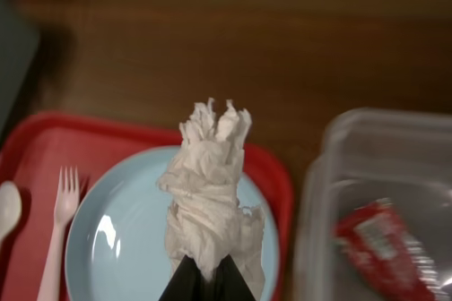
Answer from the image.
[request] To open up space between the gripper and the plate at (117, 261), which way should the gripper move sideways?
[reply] right
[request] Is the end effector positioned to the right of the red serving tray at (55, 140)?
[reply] yes
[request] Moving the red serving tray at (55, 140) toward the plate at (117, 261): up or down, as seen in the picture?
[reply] down
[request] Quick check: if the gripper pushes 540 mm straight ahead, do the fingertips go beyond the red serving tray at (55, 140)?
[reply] yes
